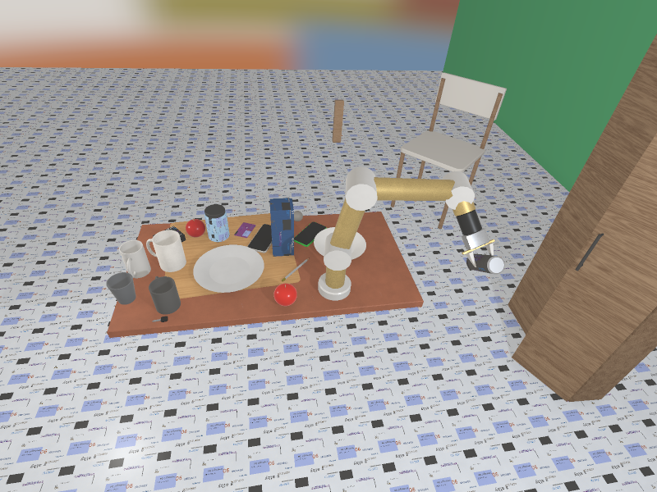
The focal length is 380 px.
Q: I want to know how far the plate seen at (228, 268) is from the camera.
A: Roughly 1.29 meters.
Q: In this picture, how far from the camera is the card seen at (245, 230)?
A: I'd estimate 1.46 meters.
Q: what depth is the mug seen at (167, 253) at
A: Somewhere near 1.22 meters.
Q: What's the range from the camera to pixel (496, 356)?
A: Approximately 1.83 meters.
Q: Tell me how far into the scene the cup seen at (125, 293) sits, measured from the camera.
A: The depth is 1.12 meters.
